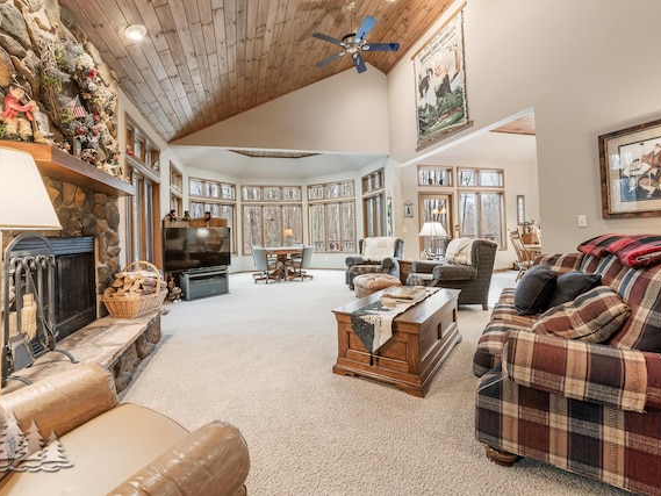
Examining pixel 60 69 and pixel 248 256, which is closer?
pixel 60 69

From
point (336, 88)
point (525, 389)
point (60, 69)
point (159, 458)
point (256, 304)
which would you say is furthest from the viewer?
point (336, 88)

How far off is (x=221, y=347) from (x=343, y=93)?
19.9 feet

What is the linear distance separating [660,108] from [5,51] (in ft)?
15.5

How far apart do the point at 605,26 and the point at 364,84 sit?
4.85m

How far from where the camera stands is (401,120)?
22.5ft

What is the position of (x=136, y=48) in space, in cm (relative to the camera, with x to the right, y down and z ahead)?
(-192, -198, 321)

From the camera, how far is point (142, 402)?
2.09m

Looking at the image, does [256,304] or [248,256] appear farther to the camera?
[248,256]

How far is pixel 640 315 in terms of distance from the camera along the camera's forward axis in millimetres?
1294

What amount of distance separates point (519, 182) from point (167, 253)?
8570mm

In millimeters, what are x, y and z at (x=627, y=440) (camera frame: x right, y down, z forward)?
(1091, 707, 1184)

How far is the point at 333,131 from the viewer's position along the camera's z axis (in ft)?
23.1

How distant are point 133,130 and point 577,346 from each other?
5184 millimetres

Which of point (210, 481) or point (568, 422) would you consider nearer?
point (210, 481)

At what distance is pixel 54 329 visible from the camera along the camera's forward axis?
6.60 feet

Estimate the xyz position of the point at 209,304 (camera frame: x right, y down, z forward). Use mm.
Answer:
(-1903, 896, 5098)

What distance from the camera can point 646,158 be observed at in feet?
9.34

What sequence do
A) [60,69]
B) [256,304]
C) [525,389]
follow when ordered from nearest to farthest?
[525,389], [60,69], [256,304]

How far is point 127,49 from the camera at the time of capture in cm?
318

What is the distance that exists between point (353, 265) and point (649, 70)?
4.65 metres

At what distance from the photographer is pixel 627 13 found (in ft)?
9.46

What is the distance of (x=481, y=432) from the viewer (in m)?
1.44
